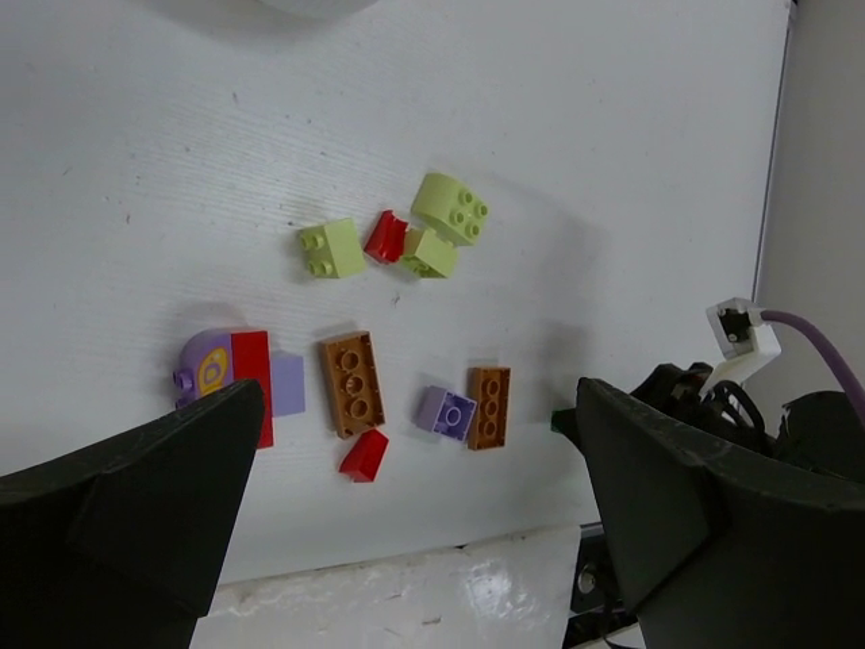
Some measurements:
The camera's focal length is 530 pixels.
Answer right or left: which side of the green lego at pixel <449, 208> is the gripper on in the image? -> left
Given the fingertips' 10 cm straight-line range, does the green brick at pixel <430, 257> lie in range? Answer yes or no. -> no
